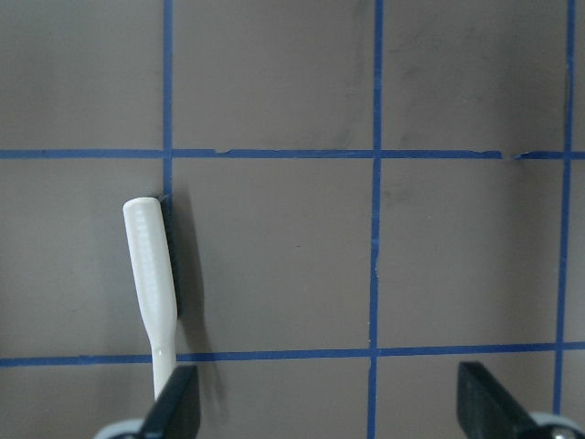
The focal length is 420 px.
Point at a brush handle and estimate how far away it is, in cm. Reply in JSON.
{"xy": [143, 215], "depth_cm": 43.5}
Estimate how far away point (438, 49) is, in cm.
49.8
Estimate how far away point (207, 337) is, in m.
0.50
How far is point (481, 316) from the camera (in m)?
0.52
